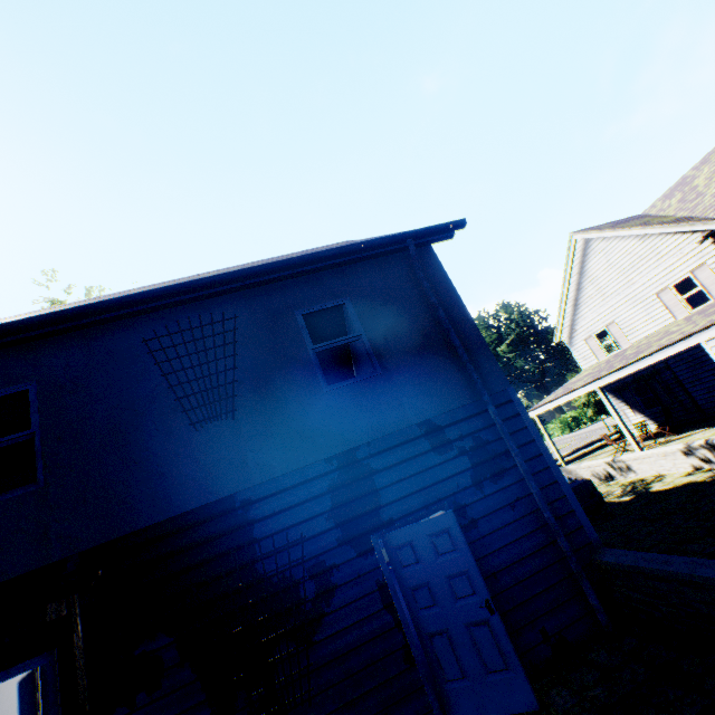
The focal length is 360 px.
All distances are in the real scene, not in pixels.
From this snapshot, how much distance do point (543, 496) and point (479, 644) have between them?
2.28 metres

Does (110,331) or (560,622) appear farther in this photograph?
(110,331)

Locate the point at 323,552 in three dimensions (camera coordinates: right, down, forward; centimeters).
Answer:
(-47, 267, 489)

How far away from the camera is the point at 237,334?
19.8ft

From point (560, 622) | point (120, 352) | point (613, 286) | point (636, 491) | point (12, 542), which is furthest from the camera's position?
point (613, 286)

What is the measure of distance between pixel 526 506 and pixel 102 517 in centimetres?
602

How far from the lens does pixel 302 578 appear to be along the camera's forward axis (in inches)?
186

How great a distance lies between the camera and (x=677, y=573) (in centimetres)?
403

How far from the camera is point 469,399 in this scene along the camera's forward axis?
607cm

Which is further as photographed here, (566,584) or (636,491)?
(636,491)

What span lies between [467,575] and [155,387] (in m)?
5.16

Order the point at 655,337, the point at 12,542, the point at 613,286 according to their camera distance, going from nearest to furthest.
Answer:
1. the point at 12,542
2. the point at 655,337
3. the point at 613,286

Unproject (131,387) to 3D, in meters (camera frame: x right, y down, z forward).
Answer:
(-3.46, 0.45, 5.46)

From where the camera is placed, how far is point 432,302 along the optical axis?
21.8ft

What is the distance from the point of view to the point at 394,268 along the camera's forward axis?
699cm

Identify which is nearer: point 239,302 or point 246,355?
point 246,355

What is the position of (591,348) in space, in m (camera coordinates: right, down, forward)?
(14.18, -0.58, 21.66)

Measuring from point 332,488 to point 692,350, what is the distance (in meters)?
19.8

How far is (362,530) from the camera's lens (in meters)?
5.06

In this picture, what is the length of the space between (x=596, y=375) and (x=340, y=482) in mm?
16222

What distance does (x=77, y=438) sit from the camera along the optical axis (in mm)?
5086

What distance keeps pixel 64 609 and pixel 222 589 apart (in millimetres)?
1727

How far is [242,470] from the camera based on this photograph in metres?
5.18
